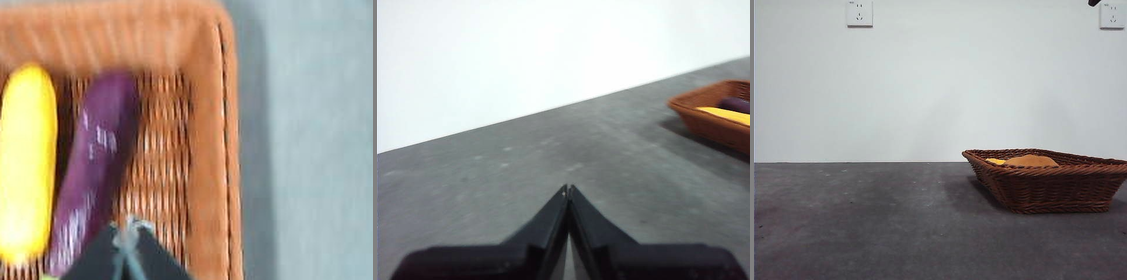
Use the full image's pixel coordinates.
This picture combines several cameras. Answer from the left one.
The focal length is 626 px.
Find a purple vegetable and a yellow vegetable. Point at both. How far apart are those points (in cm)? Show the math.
Purple vegetable: pixel (91, 169), depth ≈ 39.8 cm
Yellow vegetable: pixel (21, 166), depth ≈ 40.6 cm
Difference in the image plane ≈ 4.6 cm
Depth difference = 40.6 - 39.8 = 0.8 cm
Straight-line distance = √(difference in the image plane² + depth difference²) = √(4.6² + 0.8²) = 4.7 cm
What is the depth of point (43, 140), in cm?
41.5
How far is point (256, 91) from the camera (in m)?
0.454
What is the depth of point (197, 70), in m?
0.433
